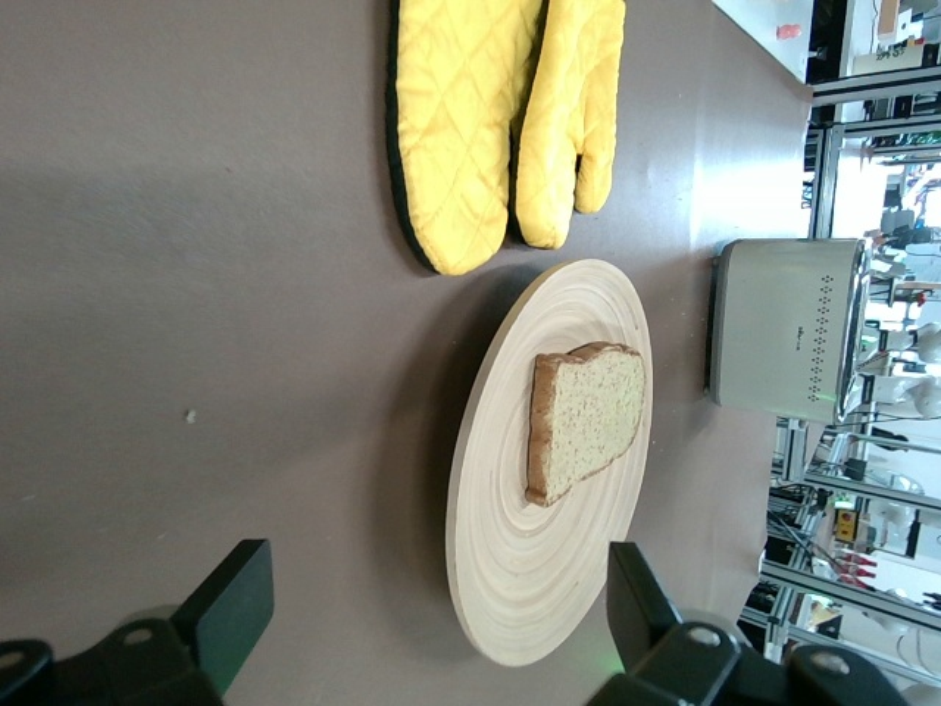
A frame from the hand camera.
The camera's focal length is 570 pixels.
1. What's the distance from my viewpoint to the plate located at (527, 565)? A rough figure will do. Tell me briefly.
Approximately 436 mm.
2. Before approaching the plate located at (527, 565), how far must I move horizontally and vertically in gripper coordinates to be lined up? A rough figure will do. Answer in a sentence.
You'd move 50 mm to the right and 119 mm down.
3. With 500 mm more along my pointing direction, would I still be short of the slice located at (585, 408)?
nope
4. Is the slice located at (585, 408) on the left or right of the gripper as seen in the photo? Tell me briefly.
Looks like right.
